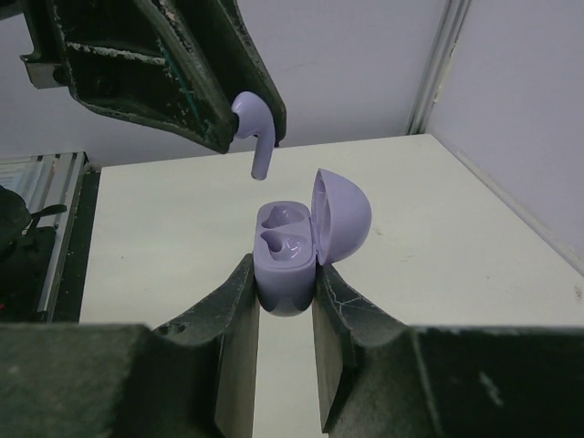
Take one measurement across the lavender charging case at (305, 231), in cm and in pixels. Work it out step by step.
Actual span ≈ 4.6 cm
Edge pixels: (258, 287), (349, 182)
Span in the image = √((349 - 258)² + (287 - 182)²) = 139 px
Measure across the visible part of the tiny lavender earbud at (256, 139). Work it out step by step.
Actual span ≈ 3.2 cm
Edge pixels: (249, 92), (262, 179)
Span in the image = √((262 - 249)² + (179 - 92)²) = 88 px
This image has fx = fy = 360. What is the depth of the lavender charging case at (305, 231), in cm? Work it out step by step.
Distance from the camera = focal length · actual span / span in the image = 360 · 4.6 / 139 = 11.9 cm
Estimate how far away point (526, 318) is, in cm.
46.9
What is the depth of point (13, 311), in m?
0.422
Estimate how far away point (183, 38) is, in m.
0.111
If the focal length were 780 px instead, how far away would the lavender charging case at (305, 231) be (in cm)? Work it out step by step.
Distance from the camera = focal length · actual span / span in the image = 780 · 4.6 / 139 = 25.8 cm
